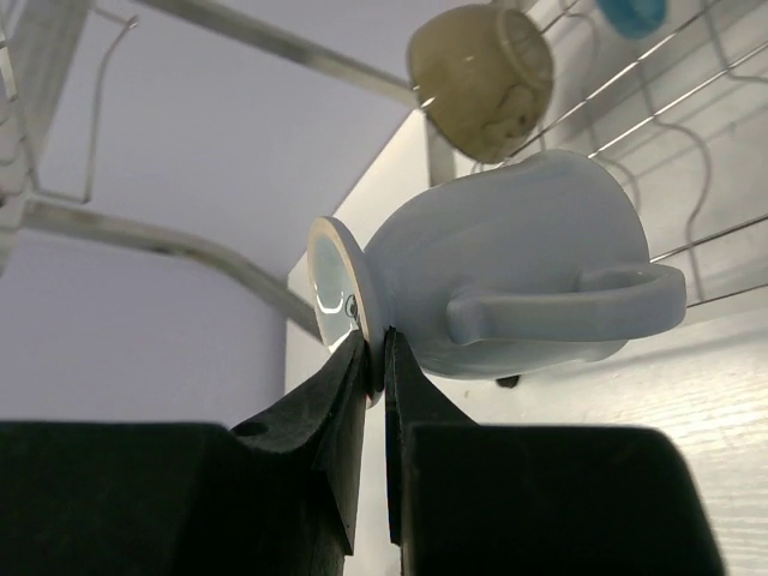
The white mug @ (504, 269) measures 70 millimeters across.
The estimate for the length of the white mug @ (504, 269) is 126 millimeters.
